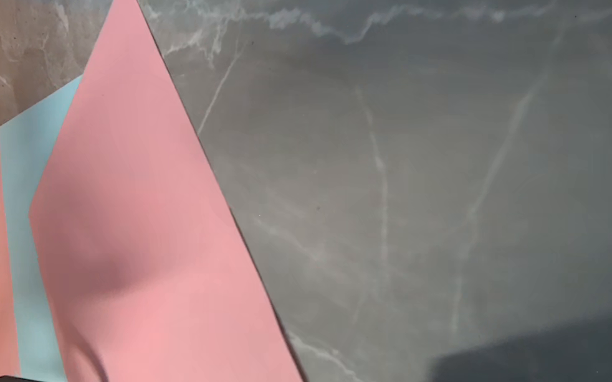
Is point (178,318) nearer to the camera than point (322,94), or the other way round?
point (322,94)
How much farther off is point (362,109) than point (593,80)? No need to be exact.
approximately 0.03 metres
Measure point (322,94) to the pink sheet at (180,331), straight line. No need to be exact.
approximately 0.11 metres
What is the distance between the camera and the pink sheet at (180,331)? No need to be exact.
approximately 0.17 metres
